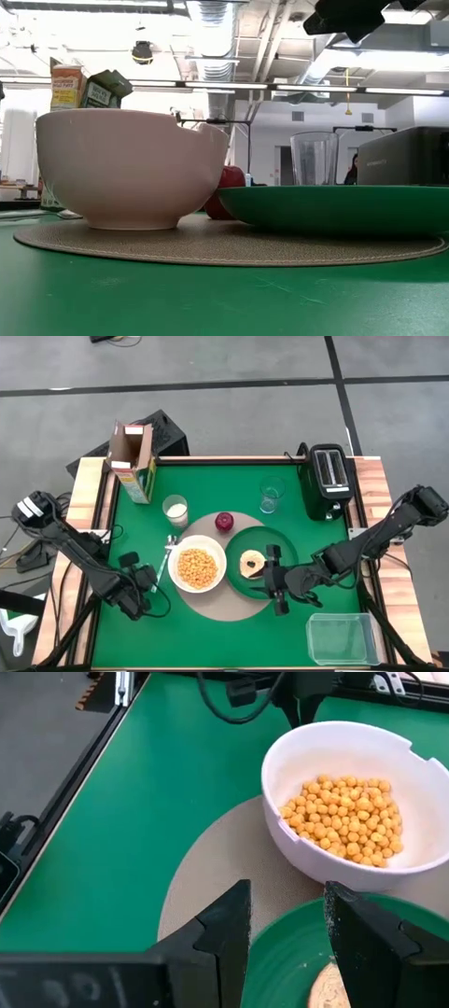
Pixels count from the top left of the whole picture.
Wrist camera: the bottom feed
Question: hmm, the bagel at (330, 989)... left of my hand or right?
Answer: I'd say right.

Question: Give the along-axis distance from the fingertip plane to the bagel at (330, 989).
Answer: 7.9 cm in the pointing direction.

